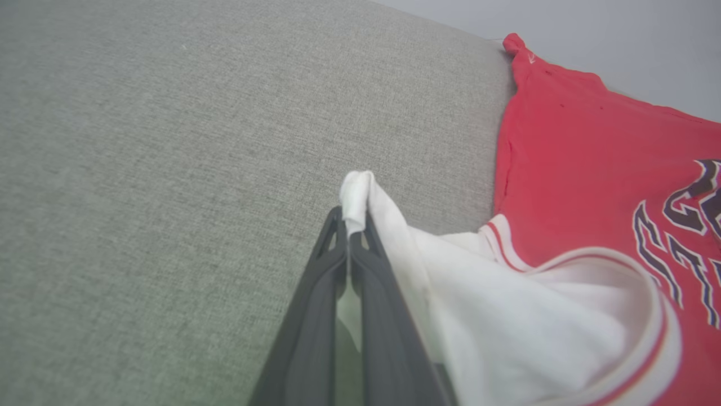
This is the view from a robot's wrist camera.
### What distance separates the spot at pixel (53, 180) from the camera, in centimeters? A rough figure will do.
approx. 12 centimeters

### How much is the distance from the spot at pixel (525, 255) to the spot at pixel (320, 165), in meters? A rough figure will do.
approx. 0.11 meters

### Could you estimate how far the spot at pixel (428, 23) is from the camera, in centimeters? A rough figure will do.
approx. 32 centimeters

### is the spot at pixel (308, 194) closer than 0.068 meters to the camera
no

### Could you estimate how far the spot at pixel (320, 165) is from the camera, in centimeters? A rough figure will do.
approx. 15 centimeters

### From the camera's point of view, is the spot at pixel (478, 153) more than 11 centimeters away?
yes

